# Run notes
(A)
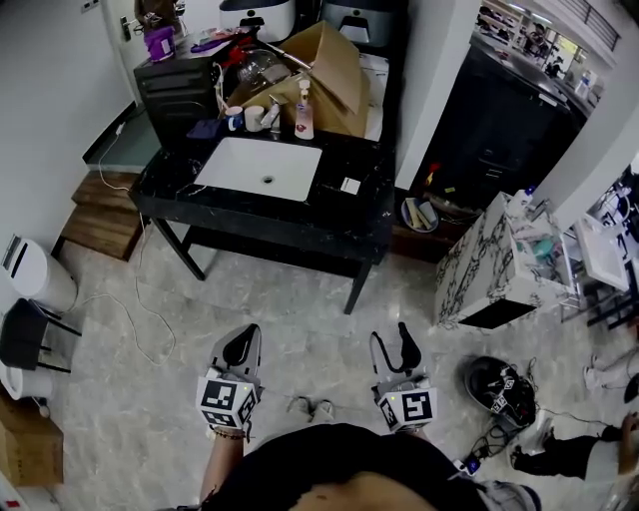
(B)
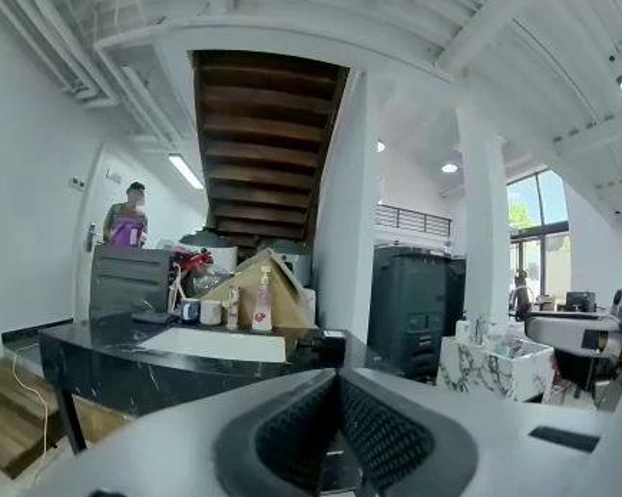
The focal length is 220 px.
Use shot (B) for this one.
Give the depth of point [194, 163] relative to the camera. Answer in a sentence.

Seen from the camera, point [194, 163] lies at a depth of 10.1ft.

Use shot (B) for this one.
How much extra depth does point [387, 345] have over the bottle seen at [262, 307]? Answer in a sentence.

Point [387, 345] sits deeper in the scene than the bottle seen at [262, 307], by 1.3ft.

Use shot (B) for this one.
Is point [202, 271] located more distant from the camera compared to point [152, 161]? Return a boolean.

false

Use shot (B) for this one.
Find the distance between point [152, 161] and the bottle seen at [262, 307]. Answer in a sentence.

Measured point to point, point [152, 161] and the bottle seen at [262, 307] are 10.9ft apart.

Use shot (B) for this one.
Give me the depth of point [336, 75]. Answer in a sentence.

Point [336, 75] is at a depth of 5.2ft.

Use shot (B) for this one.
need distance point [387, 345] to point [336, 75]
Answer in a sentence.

Between point [387, 345] and point [336, 75], the distance is 7.0ft.

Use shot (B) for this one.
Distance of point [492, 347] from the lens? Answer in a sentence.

Looking through the camera, point [492, 347] is about 3.1ft away.

